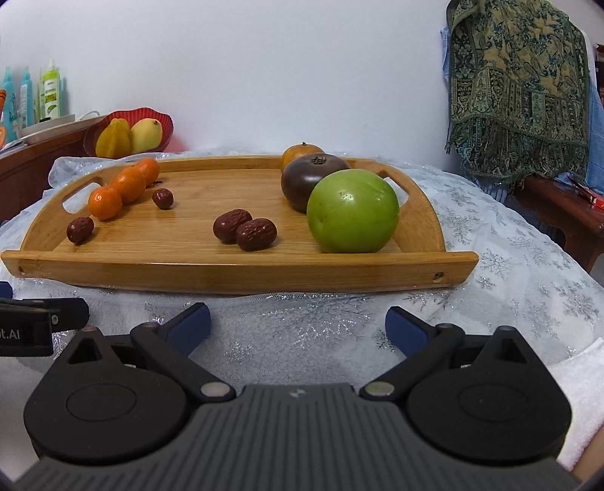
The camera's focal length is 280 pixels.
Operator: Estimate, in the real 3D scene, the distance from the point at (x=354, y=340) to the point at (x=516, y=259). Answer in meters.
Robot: about 0.199 m
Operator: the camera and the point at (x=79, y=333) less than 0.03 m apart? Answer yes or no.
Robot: no
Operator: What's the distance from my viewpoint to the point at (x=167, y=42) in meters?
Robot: about 0.535 m
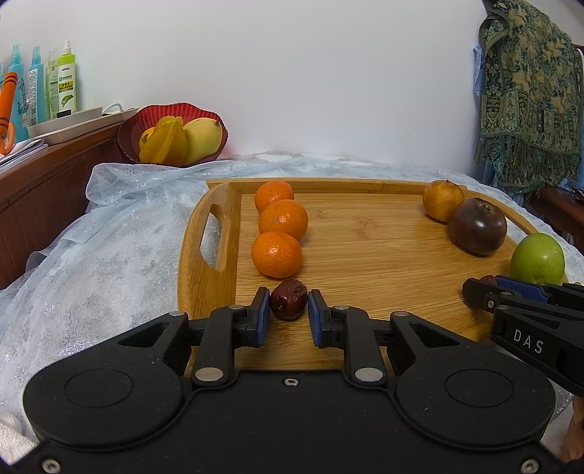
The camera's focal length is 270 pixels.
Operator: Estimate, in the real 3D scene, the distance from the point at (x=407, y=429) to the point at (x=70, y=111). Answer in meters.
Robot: about 0.605 m
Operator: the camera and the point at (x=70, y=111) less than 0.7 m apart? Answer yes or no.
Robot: yes
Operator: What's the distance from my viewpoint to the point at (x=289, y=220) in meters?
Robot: about 0.216 m
